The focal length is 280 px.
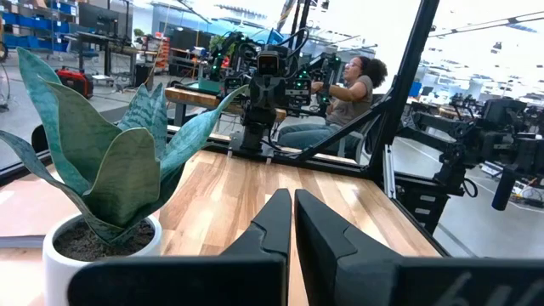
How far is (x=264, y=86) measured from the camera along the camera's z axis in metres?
0.599

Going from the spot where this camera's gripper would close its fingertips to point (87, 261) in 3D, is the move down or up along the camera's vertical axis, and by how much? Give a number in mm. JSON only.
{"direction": "down", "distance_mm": 75}

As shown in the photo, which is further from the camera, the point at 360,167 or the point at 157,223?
the point at 360,167

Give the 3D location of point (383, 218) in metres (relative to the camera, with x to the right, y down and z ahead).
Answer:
(0.231, 0.134, 0.576)

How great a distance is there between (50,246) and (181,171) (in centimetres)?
12.8

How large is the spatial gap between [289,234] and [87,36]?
6014 mm

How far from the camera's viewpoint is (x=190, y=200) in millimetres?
493

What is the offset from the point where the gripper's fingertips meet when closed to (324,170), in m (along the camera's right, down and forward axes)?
(0.134, 0.025, 0.677)

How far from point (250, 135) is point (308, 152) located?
17.4cm

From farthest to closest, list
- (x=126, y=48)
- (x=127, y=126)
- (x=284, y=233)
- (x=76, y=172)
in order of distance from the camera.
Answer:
(x=126, y=48)
(x=127, y=126)
(x=76, y=172)
(x=284, y=233)

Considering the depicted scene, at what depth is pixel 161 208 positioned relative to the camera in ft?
1.467

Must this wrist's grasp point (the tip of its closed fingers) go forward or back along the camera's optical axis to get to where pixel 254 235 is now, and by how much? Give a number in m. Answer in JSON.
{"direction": "back", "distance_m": 0.040}

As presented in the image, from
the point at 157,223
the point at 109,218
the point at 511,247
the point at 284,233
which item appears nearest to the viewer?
the point at 284,233

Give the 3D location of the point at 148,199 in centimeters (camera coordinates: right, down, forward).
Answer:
(-10.7, 3.8, 23.3)

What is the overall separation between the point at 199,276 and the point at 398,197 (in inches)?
33.76

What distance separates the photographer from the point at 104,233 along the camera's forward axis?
0.801ft

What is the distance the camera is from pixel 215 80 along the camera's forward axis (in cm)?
195.9

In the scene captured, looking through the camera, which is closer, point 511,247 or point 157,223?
point 157,223

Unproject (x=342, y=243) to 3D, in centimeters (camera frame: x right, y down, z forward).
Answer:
(1.6, 2.1, 6.4)

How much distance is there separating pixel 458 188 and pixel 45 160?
101.8cm

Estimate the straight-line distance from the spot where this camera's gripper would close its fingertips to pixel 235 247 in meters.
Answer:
0.050

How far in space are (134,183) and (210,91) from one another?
5.705ft

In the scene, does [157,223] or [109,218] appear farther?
[157,223]

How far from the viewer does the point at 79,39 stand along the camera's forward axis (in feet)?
15.333

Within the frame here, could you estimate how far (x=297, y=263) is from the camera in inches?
15.14

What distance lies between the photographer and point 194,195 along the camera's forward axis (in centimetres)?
51.3

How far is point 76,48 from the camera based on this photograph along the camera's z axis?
4716 millimetres
